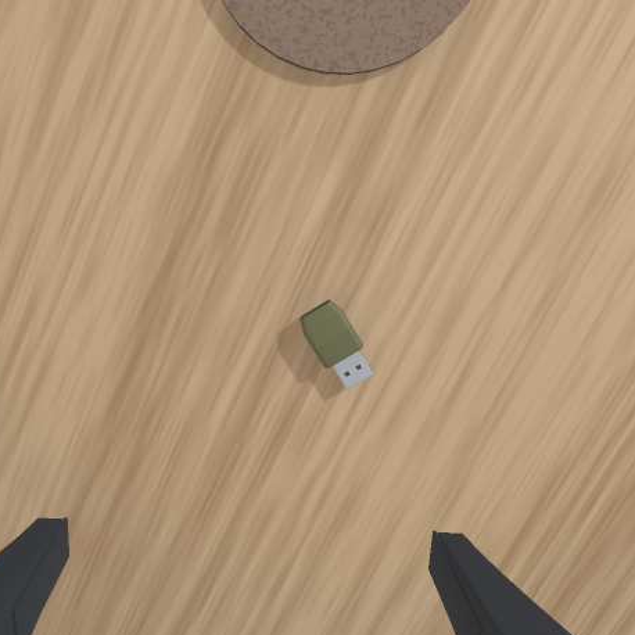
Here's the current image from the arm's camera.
how far ahead along the gripper direction is the plug at (336, 343)
Answer:
9.7 cm
Is 8 cm more than the distance from the fingertips to the spot at pixel (196, 337)?
Answer:
no
If the end effector travels 5.7 cm straight along where it's pointed, does it stop short of the spot at pixel (399, 32)?
Answer:
yes
In the gripper's frame, what is the left/right and up/down move toward the plug at (336, 343)?
Answer:
right by 3.2 cm, up by 2.4 cm
What's the planar correction from the current tool axis to the spot at pixel (399, 32)?
Answer:
right by 5.2 cm, up by 13.7 cm
